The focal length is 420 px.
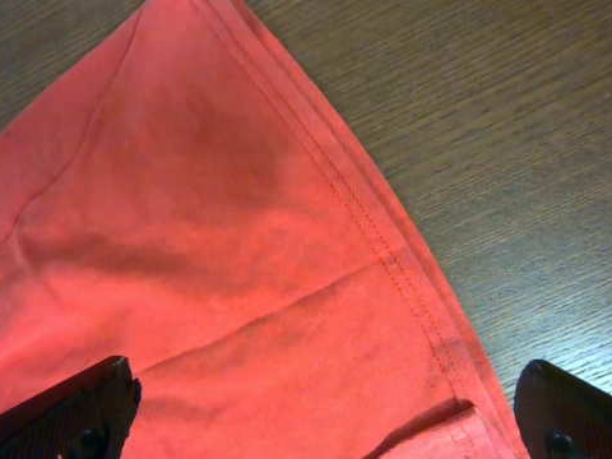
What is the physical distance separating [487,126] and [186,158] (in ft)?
0.463

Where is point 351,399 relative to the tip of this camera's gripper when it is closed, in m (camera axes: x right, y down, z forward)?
(0.018, 0.049, 0.107)

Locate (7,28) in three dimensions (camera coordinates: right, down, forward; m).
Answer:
(-0.144, -0.097, 0.205)

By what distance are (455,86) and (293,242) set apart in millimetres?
104

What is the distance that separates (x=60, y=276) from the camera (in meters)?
0.213

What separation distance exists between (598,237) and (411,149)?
3.76 inches

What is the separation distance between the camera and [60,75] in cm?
20.4

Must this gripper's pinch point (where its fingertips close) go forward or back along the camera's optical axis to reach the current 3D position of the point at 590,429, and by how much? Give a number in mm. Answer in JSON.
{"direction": "back", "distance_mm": 27}

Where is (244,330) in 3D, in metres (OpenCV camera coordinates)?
(-0.030, 0.050, 0.204)

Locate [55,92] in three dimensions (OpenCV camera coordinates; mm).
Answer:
(-121, -67, 205)

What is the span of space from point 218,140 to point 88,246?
8.5cm

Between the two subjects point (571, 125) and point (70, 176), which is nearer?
point (571, 125)

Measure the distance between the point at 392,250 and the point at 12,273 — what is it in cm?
19.2

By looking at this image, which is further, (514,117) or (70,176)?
(70,176)

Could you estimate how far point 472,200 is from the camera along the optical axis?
188mm

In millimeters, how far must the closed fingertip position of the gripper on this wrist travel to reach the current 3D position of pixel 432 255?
114

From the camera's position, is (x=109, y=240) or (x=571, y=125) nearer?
(x=571, y=125)

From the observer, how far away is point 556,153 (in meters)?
0.182

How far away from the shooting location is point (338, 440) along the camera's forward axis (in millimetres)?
204

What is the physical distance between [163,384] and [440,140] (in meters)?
0.180

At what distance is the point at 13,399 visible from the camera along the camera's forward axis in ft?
0.728

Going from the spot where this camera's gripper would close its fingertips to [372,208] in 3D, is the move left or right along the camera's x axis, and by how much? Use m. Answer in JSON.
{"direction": "right", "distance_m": 0.027}

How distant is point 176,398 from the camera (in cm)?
21.1

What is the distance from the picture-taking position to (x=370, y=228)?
19.4 cm

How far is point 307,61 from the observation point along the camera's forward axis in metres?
0.191
